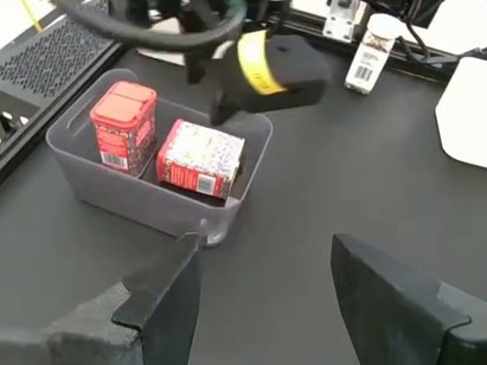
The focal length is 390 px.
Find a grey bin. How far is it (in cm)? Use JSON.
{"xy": [178, 211], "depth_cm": 36.7}
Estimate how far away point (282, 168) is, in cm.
47.8
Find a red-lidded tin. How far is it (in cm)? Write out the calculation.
Location: (123, 109)
Endpoints: (95, 128), (154, 129)
Size in pixels = √((154 - 95)² + (129 - 128)²) = 59 px
Actual size ≈ 6.2 cm
Distance = focal length × actual size / size in pixels = 390 × 6.2 / 59 = 41.0 cm
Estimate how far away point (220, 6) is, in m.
0.232
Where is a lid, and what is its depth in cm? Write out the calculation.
Location: (384, 25)
Endpoints: (368, 21), (402, 32)
Size in pixels = √((402 - 368)² + (32 - 21)²) = 36 px
Actual size ≈ 4.9 cm
Distance = focal length × actual size / size in pixels = 390 × 4.9 / 36 = 53.1 cm
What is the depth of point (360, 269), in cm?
8.6
